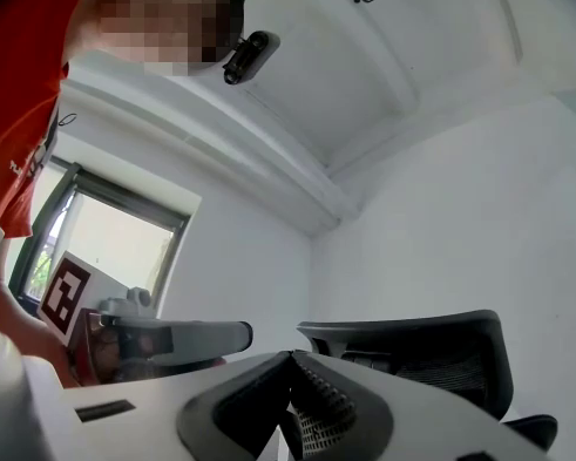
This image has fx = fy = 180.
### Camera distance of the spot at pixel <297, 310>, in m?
It's roughly 1.285 m from the lens.

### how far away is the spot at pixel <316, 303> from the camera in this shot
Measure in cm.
Roughly 136.5 cm.

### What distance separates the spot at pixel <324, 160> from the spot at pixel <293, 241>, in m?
About 1.412 m apart.

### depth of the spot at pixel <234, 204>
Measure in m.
Roughly 1.273 m.

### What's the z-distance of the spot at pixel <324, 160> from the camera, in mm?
Somewhere near 2381 mm.

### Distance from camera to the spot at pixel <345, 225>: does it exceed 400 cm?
no

